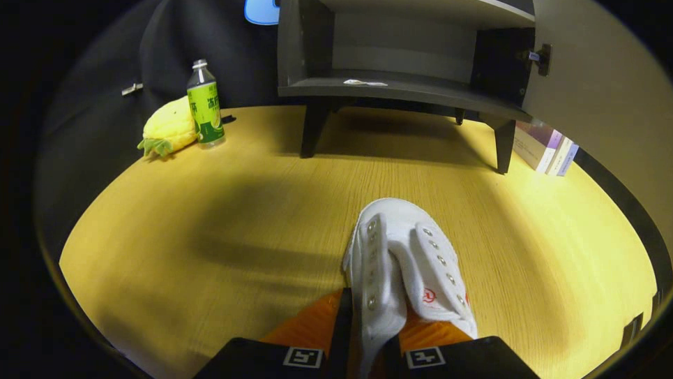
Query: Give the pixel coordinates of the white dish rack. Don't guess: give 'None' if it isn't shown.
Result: None
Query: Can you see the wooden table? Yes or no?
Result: yes
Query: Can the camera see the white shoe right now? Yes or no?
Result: yes
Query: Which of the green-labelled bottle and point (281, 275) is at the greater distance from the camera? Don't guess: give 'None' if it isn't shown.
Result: green-labelled bottle
